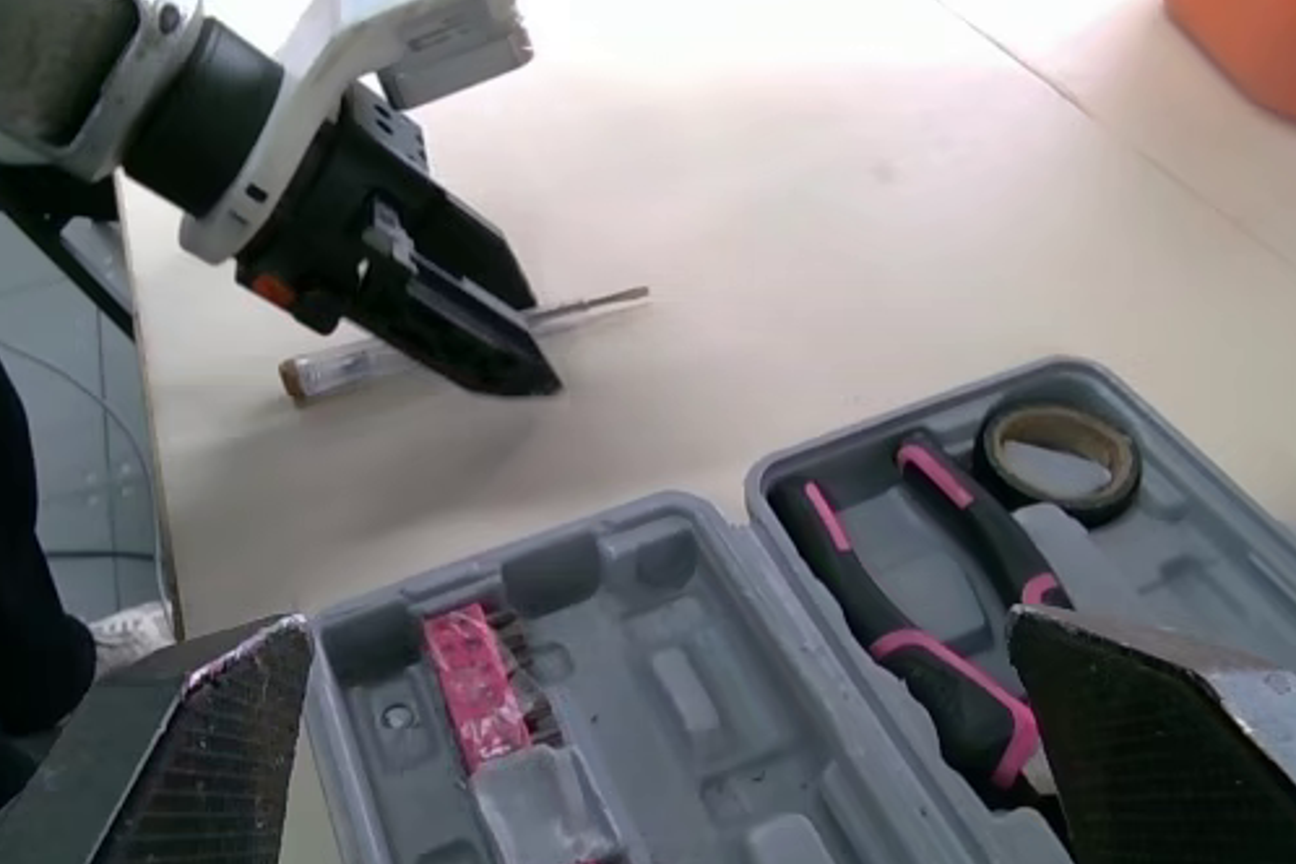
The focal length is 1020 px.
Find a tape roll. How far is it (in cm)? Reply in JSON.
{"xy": [1042, 425], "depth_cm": 30.3}
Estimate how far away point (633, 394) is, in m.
0.340
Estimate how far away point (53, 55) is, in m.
0.249
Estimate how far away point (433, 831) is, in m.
0.244
